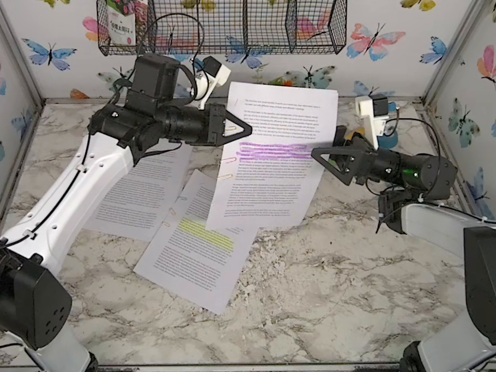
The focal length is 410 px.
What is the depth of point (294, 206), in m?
0.813
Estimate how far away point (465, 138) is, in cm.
110.2
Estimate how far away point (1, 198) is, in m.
1.076
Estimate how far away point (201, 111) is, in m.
0.666
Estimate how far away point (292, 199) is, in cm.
80.3
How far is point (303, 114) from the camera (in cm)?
73.9
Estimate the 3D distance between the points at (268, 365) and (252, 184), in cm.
35.3
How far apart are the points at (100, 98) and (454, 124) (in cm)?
103.2
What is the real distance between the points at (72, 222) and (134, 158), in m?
0.123
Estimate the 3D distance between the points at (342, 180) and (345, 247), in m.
0.334
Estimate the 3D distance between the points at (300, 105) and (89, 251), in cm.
57.4
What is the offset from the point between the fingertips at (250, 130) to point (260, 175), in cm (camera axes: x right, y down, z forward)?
2.2, 8.1, 3.1
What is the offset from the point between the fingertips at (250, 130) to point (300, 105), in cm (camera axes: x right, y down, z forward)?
9.2, -4.6, 2.1
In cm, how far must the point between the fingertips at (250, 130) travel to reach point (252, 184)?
10.5
